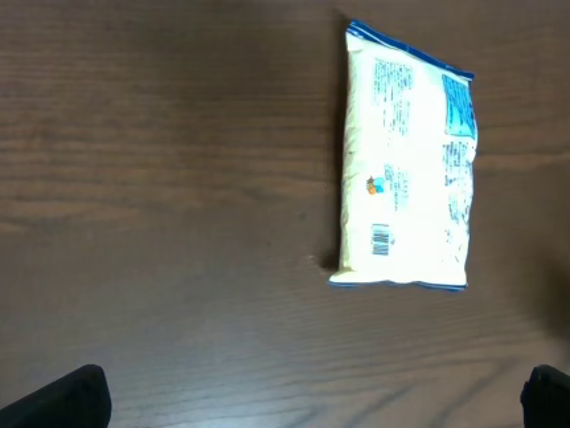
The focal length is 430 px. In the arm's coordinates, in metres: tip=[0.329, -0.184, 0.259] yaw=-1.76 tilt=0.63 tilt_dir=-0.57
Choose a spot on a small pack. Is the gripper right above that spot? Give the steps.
Small pack: at (410, 125)
Spot straight below the gripper: (224, 318)
Offset right in the image ≈ 0.141 m
Offset up in the image ≈ 0.157 m
Image right, in the arm's axes = (cos(yaw), sin(yaw)) = (cos(-1.76), sin(-1.76)) = (-0.188, -0.982)
Image up, in the arm's axes = (-sin(yaw), cos(yaw)) = (0.982, -0.188)
Move = offset right × image right + offset up × image up = 0.141 × (-0.188, -0.982) + 0.157 × (0.982, -0.188) = (0.128, -0.168) m
Target = tip + move = (0.329, -0.184) + (0.128, -0.168) = (0.457, -0.352) m
Distance to move = √(0.128² + (-0.168)²) = 0.211 m
Lined up (within 0.02 m)? 0.211 ≥ 0.02, so no
